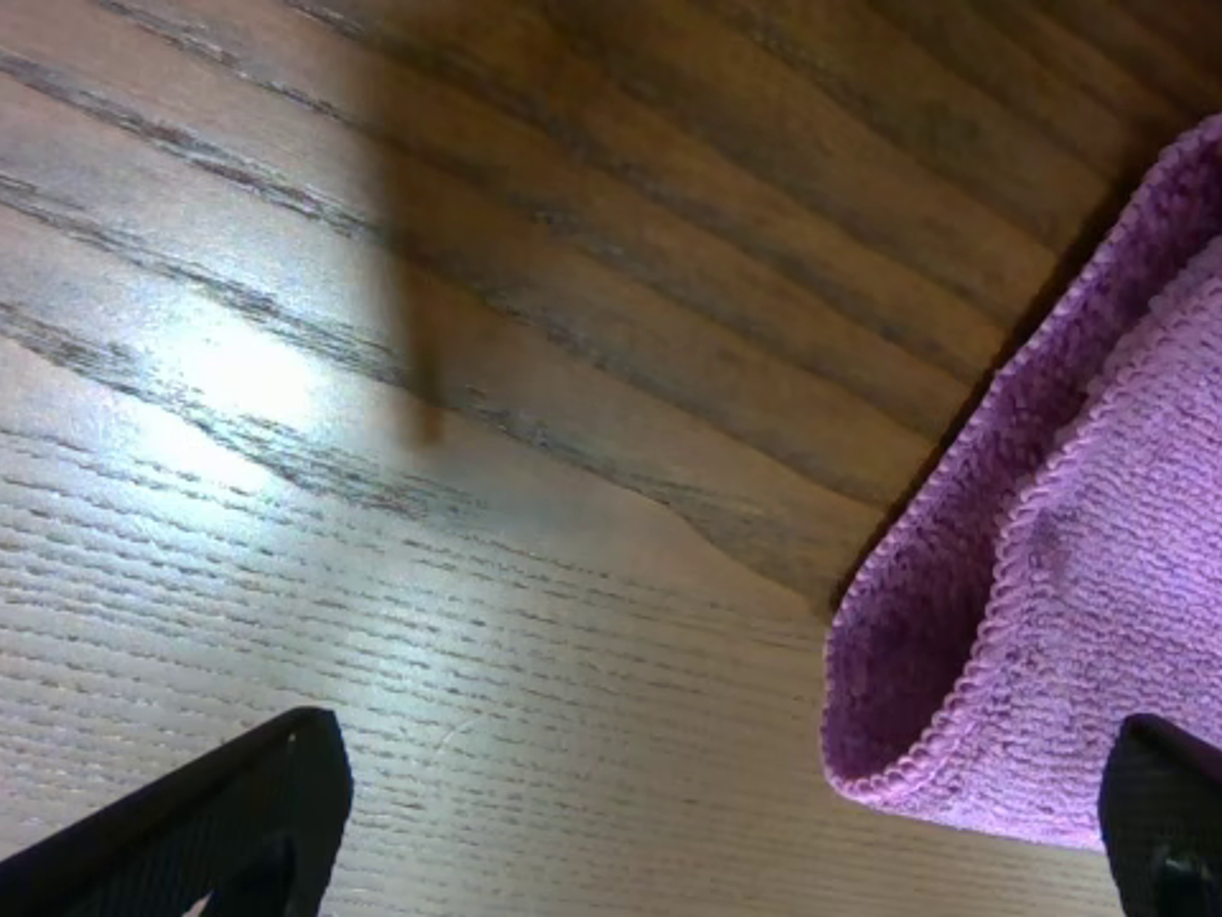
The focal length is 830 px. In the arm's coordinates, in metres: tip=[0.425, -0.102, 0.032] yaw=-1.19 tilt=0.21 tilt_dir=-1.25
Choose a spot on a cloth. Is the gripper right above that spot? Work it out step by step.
Cloth: pixel (1205, 538)
Where the gripper would land: (658, 560)
Error right in the picture ~ 0.082 m
Error up in the picture ~ 0.006 m
Picture right, in the arm's axes = (cos(yaw), sin(yaw)) = (cos(-1.19), sin(-1.19)) = (0.372, -0.928)
Picture up, in the arm's axes = (-sin(yaw), cos(yaw)) = (0.928, 0.372)
Move = error right * picture right + error up * picture up = 0.082 * (0.372, -0.928) + 0.006 * (0.928, 0.372) = (0.036, -0.074) m
New position = tip + move = (0.425, -0.102) + (0.036, -0.074) = (0.461, -0.176) m
Distance to move = sqrt(0.036**2 + (-0.074)**2) = 0.082 m
Lined up (within 0.02 m)? 0.082 >= 0.02, so no
